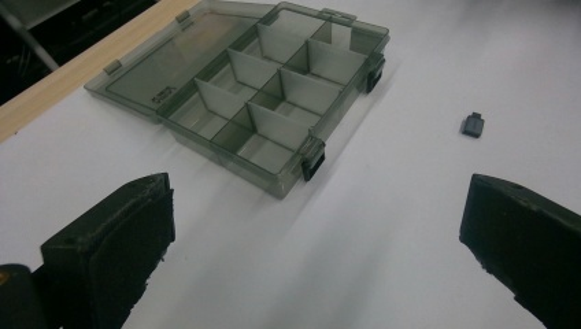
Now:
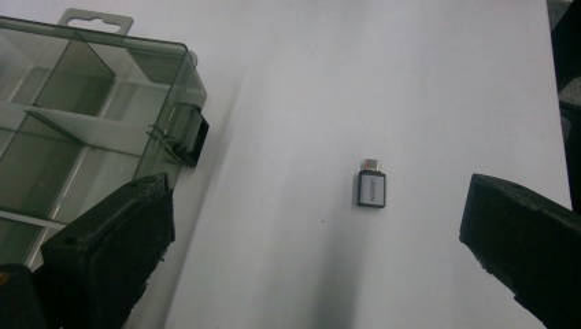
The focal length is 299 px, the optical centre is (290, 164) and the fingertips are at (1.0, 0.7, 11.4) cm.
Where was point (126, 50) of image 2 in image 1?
[351, 29]
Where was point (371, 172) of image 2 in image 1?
[475, 117]
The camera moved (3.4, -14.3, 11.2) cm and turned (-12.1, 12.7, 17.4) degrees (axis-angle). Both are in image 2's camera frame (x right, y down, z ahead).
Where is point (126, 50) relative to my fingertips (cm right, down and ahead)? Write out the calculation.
In image 1: (351, 29)
Lens distortion: small
With the camera's turn undone = (351, 29) rotated by (12.1, -12.7, -17.4) degrees = (229, -58)
Shift in y = -58 - 50 = -108 px
Pixels from centre = -58 - 164 = -222 px
Depth = (focal length × move down - pixels from centre × move ahead) / shift = (299 × (-14.3) - (-222) × 11.2) / (-108) = (-4275.7 - (-2486.4)) / (-108) = -1789.3 / (-108) = 16.6 cm
Right of the camera = (x - centre x) × depth / focal length = (126 - 290) × 16.6 / 299 = -9.1 cm
Down from the camera = (y - centre y) × depth / focal length = (50 - 164) × 16.6 / 299 = -6.3 cm
Offset = (right, down, depth) - fingertips = (-9.1, -6.3, 16.6) - (1.0, 0.7, 11.4) = (-10.1, -7.0, 5.2) cm
Is that point where the fingertips would close? no
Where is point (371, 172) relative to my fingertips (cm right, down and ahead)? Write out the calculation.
In image 1: (475, 117)
Lens distortion: small
With the camera's turn undone = (475, 117) rotated by (12.1, -12.7, -17.4) degrees = (373, 15)
Shift in y = 15 - 172 = -157 px
Pixels from centre = 15 - 164 = -149 px
Depth = (focal length × move down - pixels from centre × move ahead) / shift = (299 × (-14.3) - (-149) × 11.2) / (-157) = (-4275.7 - (-1668.8)) / (-157) = -2606.9 / (-157) = 16.6 cm
Right of the camera = (x - centre x) × depth / focal length = (371 - 290) × 16.6 / 299 = 4.5 cm
Down from the camera = (y - centre y) × depth / focal length = (172 - 164) × 16.6 / 299 = 0.4 cm
Offset = (right, down, depth) - fingertips = (4.5, 0.4, 16.6) - (1.0, 0.7, 11.4) = (3.5, -0.3, 5.2) cm
Is that point where the fingertips would close? no
